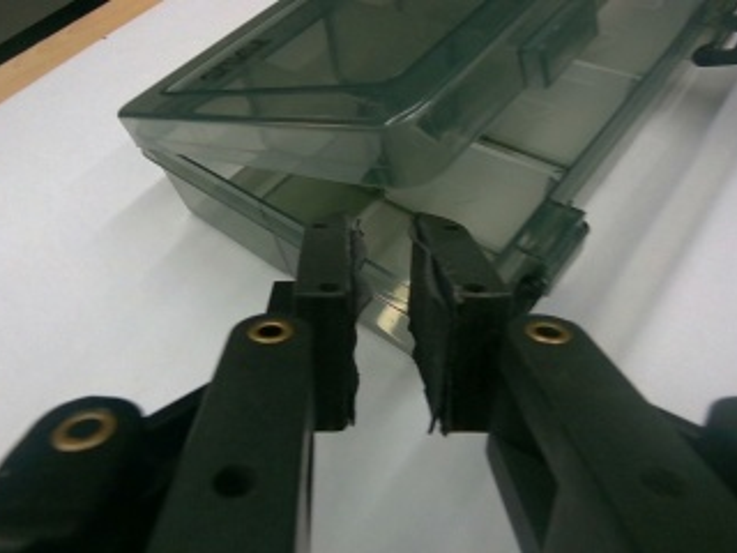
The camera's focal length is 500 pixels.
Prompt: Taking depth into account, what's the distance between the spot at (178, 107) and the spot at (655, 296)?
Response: 160 mm

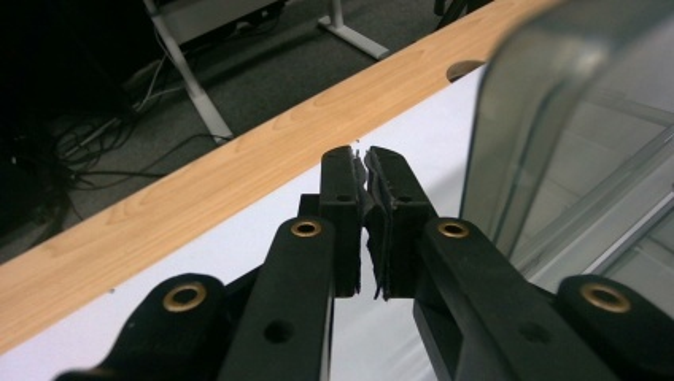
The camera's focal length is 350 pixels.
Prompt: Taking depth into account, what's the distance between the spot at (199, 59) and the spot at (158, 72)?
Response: 247 mm

